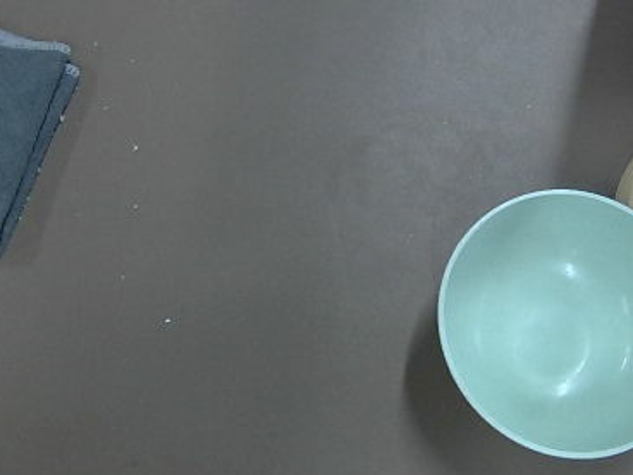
Q1. Distance of the spot at (x=362, y=28) from the lens?
A1. It's roughly 48.8 centimetres from the lens.

Q2. Distance of the spot at (x=35, y=279) from the lens?
A2. It's roughly 44.6 centimetres from the lens.

Q3. Distance of the spot at (x=506, y=453) from the lens?
A3. It's roughly 41.6 centimetres from the lens.

Q4. Distance of the spot at (x=399, y=11) from the lens?
A4. It's roughly 49.1 centimetres from the lens.

Q5. Distance of the spot at (x=501, y=224) from the lens?
A5. It's roughly 40.1 centimetres from the lens.

Q6. Distance of the spot at (x=188, y=190) from the lens?
A6. It's roughly 46.0 centimetres from the lens.

Q7. Looking at this photo, what's the depth of the spot at (x=608, y=121)?
A7. About 47.0 centimetres.

